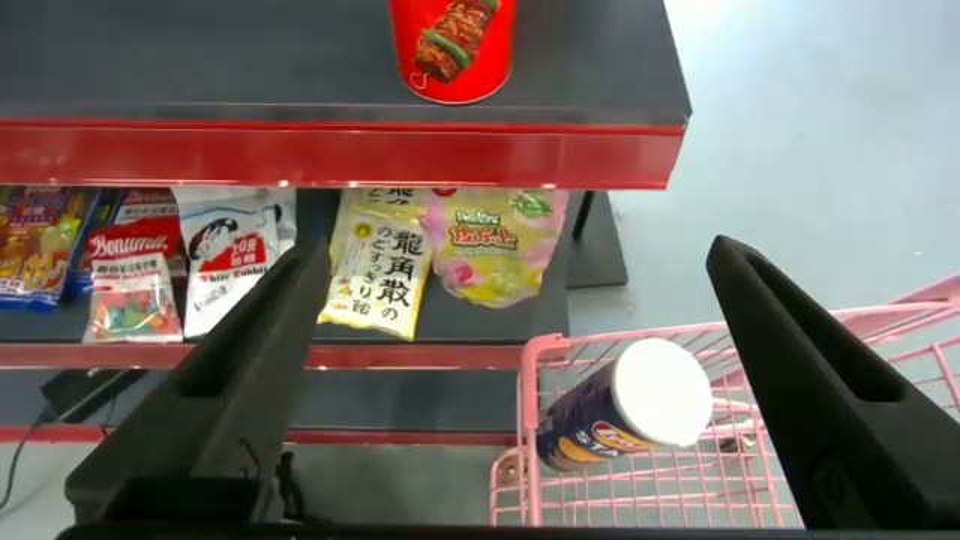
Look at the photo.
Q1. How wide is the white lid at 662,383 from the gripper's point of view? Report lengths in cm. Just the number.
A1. 6.4

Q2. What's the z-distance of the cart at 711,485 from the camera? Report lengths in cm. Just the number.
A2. 101.5

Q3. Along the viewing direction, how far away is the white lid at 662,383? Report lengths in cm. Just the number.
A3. 31.7

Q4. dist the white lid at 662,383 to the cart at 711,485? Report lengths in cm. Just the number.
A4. 86.3

